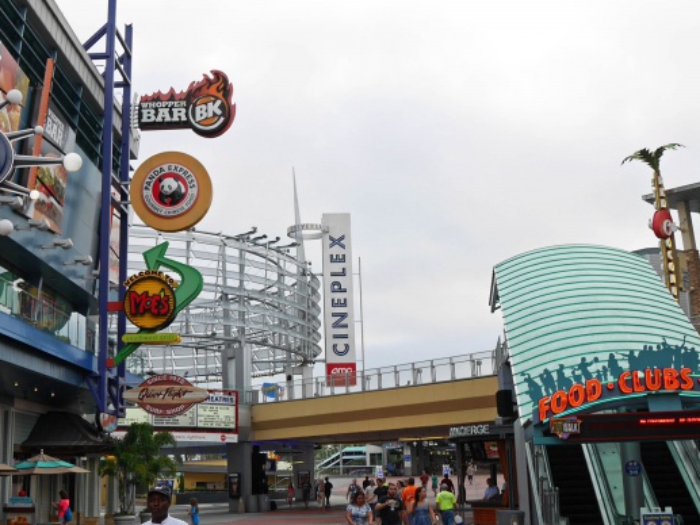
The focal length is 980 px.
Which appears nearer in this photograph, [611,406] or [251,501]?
[611,406]

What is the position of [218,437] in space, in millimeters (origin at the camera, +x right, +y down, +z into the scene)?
(-6465, 8584, 48197)

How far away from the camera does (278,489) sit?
200 ft

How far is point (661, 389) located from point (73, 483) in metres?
25.9

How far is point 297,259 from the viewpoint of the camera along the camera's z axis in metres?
65.7

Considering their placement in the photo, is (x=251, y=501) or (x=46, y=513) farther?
(x=251, y=501)

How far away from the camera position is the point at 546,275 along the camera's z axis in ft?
96.2

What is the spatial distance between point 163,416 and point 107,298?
822 centimetres

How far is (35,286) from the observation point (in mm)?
34479

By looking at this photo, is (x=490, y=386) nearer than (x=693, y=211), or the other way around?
(x=490, y=386)

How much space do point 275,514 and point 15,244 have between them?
2209 centimetres

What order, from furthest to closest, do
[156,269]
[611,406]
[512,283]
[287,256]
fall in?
1. [287,256]
2. [156,269]
3. [512,283]
4. [611,406]

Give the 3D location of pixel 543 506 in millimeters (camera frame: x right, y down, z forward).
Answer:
(4105, 5200, 21298)

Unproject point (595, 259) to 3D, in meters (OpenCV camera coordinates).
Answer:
(7.34, -0.11, 29.95)

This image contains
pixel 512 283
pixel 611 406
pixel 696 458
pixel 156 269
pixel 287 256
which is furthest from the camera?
pixel 287 256

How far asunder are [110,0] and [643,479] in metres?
26.0

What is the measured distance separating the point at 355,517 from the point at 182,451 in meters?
39.0

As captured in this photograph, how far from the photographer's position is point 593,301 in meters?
27.2

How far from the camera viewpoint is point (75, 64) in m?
36.4

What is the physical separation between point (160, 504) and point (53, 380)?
23.9 metres

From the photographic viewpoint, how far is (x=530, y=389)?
74.2 feet

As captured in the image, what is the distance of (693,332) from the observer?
28.3 m

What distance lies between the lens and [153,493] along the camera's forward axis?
7493 millimetres
